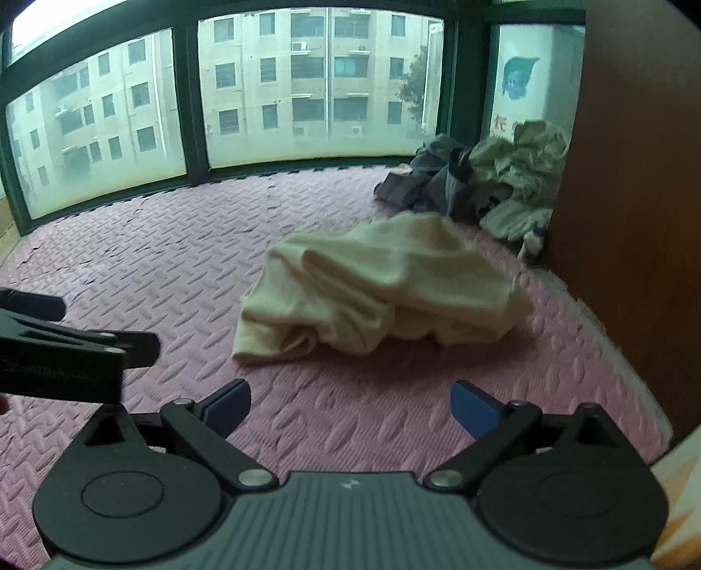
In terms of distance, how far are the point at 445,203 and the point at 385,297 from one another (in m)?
0.309

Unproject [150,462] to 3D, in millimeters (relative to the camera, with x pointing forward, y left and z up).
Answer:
(52, 42, -33)

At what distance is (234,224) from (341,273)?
312 millimetres

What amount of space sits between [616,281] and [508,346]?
0.506ft

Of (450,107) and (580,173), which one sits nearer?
(580,173)

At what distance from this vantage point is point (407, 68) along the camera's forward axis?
61.2 centimetres

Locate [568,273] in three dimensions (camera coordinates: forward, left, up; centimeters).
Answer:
(33.9, -27.2, 3.7)

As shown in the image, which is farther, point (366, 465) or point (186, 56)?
point (186, 56)

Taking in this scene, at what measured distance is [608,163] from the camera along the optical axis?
0.786 feet

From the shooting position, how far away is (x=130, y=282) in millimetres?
358

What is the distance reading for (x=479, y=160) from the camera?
44.7 centimetres

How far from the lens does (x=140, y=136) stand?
57.7 centimetres

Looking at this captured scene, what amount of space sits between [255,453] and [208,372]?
3.49 inches

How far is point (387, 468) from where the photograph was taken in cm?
19.1

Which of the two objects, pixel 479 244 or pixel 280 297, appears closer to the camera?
pixel 280 297

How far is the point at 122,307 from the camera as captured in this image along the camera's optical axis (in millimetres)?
318

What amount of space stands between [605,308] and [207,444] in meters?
0.389

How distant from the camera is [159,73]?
495 millimetres

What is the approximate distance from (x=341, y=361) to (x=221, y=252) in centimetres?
24.8

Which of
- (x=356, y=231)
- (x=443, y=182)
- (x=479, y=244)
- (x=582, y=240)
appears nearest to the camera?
(x=356, y=231)

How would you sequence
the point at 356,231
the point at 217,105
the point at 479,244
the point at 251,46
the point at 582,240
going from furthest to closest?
1. the point at 217,105
2. the point at 251,46
3. the point at 479,244
4. the point at 582,240
5. the point at 356,231

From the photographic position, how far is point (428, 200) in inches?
19.41

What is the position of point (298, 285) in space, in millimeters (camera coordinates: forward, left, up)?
(250, 40, 14)
